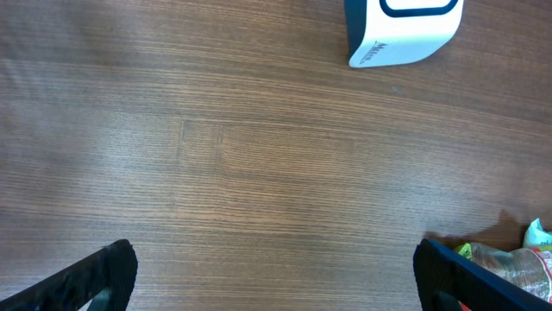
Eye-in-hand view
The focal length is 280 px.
> How far back from the lens is the spot at x=367, y=205? No need to be exact.
294 mm.
> Which is the more faraway one, the spot at x=528, y=160 or the spot at x=203, y=116?
The spot at x=528, y=160.
> Quick one: depth of the spot at x=48, y=255? No need to be exact.
251 mm.
> Estimate the camera's range to the spot at x=241, y=283. No need to be exact.
276 mm.
> I'm wondering how far the spot at x=318, y=212 is from the spot at x=521, y=34. No need to be exact.
314 mm.
> How far into the scene is the spot at x=521, y=34, counting from the camera? No need to be exact.
321 mm.
> What distance is the spot at x=318, y=212 from the camera at? No need to be exact.
287 mm.
